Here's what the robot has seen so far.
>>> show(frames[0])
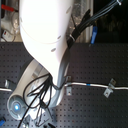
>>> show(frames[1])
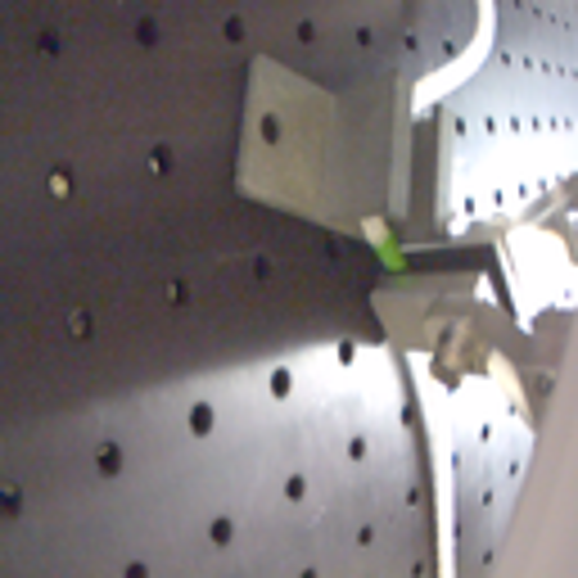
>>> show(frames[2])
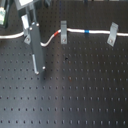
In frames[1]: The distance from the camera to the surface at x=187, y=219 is 4.5in.
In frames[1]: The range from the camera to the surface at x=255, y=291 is 4.9in.
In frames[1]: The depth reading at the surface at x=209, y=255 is 4.6in.
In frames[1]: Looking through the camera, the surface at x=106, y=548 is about 4.0in away.
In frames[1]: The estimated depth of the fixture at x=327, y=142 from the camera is 5.2in.
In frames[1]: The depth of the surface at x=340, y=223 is 5.2in.
